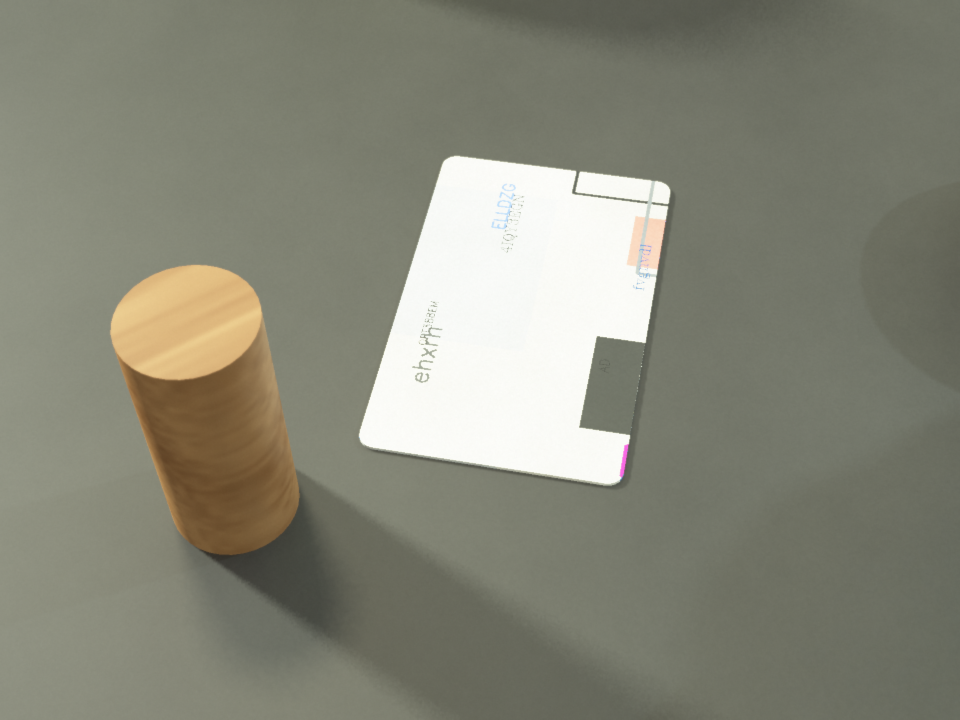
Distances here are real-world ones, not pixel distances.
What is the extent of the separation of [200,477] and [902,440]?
0.457 feet

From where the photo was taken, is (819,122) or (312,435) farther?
(819,122)

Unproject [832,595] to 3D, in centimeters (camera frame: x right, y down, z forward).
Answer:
(6.6, 4.4, 26.7)

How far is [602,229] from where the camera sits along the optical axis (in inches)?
12.80

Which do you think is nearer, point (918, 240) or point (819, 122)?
point (918, 240)

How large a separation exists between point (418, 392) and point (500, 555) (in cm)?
4.2

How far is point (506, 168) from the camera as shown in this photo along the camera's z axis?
13.31 inches

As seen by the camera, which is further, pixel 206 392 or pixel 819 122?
pixel 819 122

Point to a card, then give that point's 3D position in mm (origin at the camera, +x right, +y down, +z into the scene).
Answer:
[522, 322], at (9, -8, 308)

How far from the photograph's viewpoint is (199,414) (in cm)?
23.9

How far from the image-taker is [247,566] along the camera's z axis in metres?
0.27

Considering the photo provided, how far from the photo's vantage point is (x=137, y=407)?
9.67 inches

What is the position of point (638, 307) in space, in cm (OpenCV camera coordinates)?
(3.4, -1.1, 31.0)

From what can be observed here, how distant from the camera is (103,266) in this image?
0.32m

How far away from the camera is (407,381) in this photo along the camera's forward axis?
0.980 feet

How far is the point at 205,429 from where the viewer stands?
0.796 feet

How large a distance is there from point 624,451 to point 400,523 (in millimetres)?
47

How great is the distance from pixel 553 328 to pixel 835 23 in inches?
5.04
